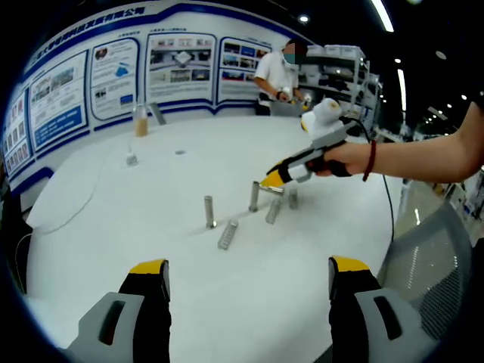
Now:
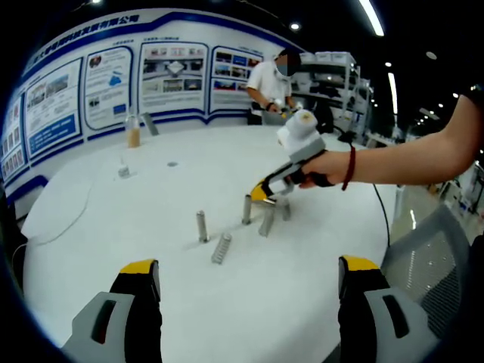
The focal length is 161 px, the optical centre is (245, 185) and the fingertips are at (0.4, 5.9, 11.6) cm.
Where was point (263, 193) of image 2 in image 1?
[279, 179]
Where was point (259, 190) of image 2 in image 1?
[275, 175]
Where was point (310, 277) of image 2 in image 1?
[314, 268]
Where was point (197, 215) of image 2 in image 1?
[205, 200]
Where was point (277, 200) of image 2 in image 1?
[285, 189]
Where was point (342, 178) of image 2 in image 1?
[363, 168]
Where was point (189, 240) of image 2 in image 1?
[196, 226]
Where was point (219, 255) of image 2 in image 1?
[225, 241]
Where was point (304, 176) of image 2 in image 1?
[324, 163]
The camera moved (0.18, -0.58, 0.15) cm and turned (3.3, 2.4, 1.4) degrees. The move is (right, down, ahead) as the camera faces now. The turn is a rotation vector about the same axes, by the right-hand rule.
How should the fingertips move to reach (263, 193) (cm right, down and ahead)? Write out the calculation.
Match in image 1: (279, 179)
Lens distortion: small
Corrected for the turn = (279, 179) rotated by (-3.3, -2.4, -1.4) degrees = (272, 188)
Shift in x = 272 - 263 = 9 px, too small to triangulate
Estimated depth ≈ 30.5 cm
Right of the camera = (x - centre x) · depth / focal length = (263 - 245) · 30.5 / 161 = 3.4 cm
Down from the camera = (y - centre y) · depth / focal length = (193 - 185) · 30.5 / 161 = 1.5 cm
Offset = (right, down, depth) - fingertips = (3.4, 1.5, 30.5) - (0.4, 5.9, 11.6) = (3.0, -4.4, 18.9) cm
Between the fingers? no
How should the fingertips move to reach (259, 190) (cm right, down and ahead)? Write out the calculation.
Match in image 1: (275, 175)
Lens distortion: small
Corrected for the turn = (275, 175) rotated by (-3.3, -2.4, -1.4) degrees = (268, 184)
Shift in x = 268 - 259 = 9 px, too small to triangulate
Estimated depth ≈ 30.7 cm
Right of the camera ≈ 2.5 cm
Down from the camera ≈ 0.9 cm
Offset = (right, down, depth) - fingertips = (2.5, 0.9, 30.7) - (0.4, 5.9, 11.6) = (2.1, -5.0, 19.1) cm
Between the fingers? no
